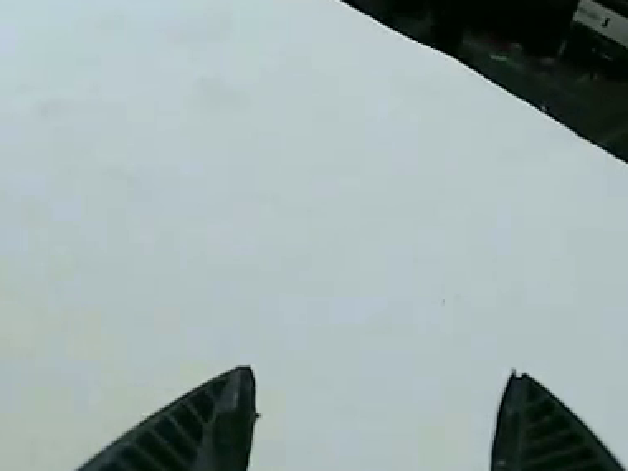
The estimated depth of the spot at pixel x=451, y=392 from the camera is 10.5 inches.
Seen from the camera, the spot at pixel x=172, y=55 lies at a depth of 15.8 inches.
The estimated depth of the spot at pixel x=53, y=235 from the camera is 11.5 inches.
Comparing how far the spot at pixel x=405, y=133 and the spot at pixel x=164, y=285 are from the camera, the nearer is the spot at pixel x=164, y=285.
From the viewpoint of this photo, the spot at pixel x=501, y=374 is 10.9 inches away.
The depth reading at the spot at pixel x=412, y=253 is 12.4 inches.
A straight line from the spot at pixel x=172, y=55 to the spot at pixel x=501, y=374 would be 9.5 inches long.
